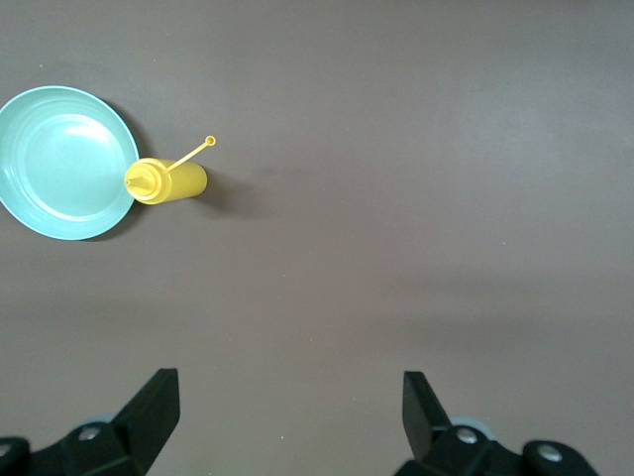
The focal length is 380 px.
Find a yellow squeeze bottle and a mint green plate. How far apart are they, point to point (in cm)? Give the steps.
Yellow squeeze bottle: pixel (155, 180), depth ≈ 38.1 cm
Mint green plate: pixel (66, 146), depth ≈ 51.3 cm
Offset across the image ≈ 19.0 cm
Depth offset = 51.3 - 38.1 = 13.2 cm
Distance = sqrt(offset across the image^2 + depth offset^2) = sqrt(19.0^2 + 13.2^2) = 23.1 cm
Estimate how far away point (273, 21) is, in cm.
49.7
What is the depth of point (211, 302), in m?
0.56
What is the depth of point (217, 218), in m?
0.54
